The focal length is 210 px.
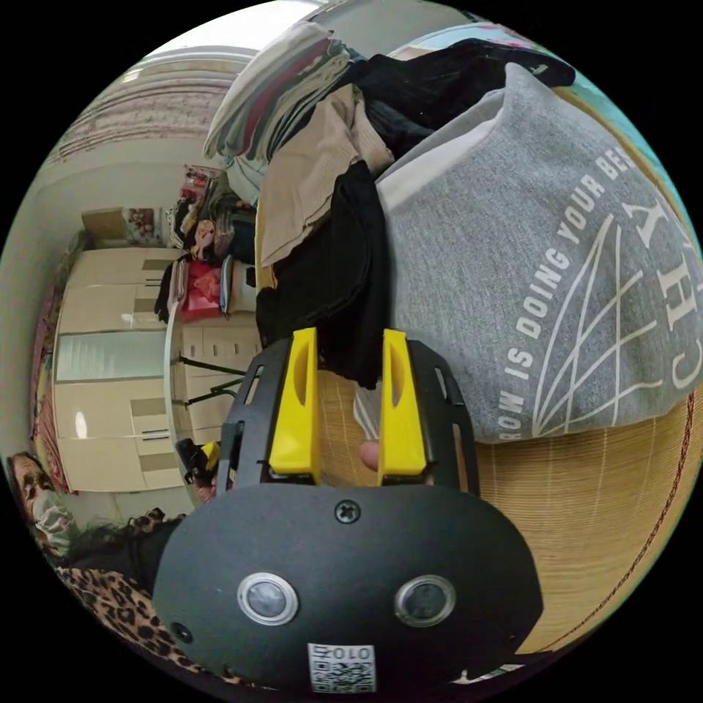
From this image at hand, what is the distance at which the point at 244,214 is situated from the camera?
1280 mm

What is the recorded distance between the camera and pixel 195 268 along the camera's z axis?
141.3 centimetres

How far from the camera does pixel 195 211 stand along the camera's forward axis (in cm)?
115.6

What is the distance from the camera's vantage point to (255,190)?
978mm
